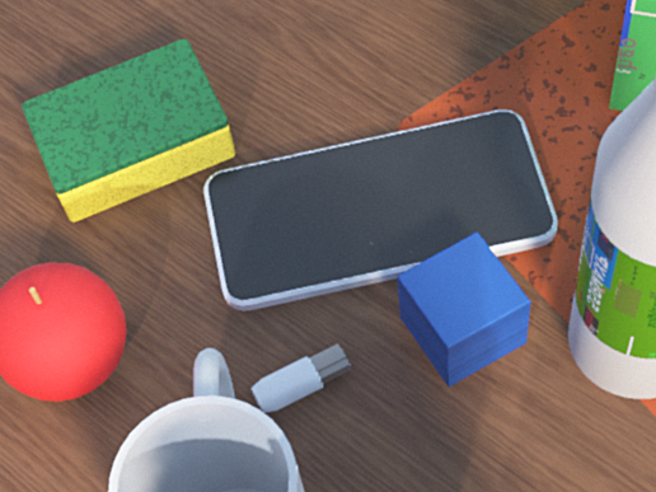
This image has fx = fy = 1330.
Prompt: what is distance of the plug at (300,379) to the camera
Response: 58.5 cm

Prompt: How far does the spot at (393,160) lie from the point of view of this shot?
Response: 64.5 cm

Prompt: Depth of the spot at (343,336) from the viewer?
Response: 60.8 cm

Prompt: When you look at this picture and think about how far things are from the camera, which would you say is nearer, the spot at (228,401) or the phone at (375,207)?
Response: the spot at (228,401)

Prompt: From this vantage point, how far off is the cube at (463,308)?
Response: 56.5 cm

